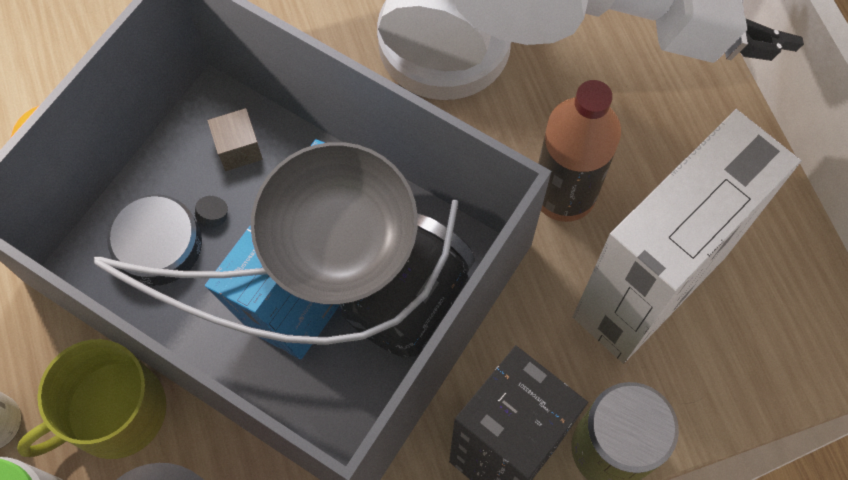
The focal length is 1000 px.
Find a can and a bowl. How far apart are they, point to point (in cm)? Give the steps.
Can: pixel (155, 237), depth ≈ 95.7 cm
Bowl: pixel (334, 223), depth ≈ 87.3 cm
Offset across the image ≈ 17.8 cm
Depth offset = 95.7 - 87.3 = 8.4 cm
Total distance = sqrt(offset across the image^2 + depth offset^2) = sqrt(17.8^2 + 8.4^2) = 19.7 cm
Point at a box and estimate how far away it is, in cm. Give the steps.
Pixel: (513, 421)
Opposite edges: (473, 396), (549, 456)
Span in the image = sqrt((549 - 473)^2 + (456 - 396)^2) = 97 px
Actual span ≈ 6.9 cm
Distance = focal length * actual span / span in the image = 1000 * 6.9 / 97 = 71.1 cm
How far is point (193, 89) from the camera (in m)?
1.056
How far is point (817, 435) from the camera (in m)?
1.185
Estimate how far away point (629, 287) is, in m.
0.809
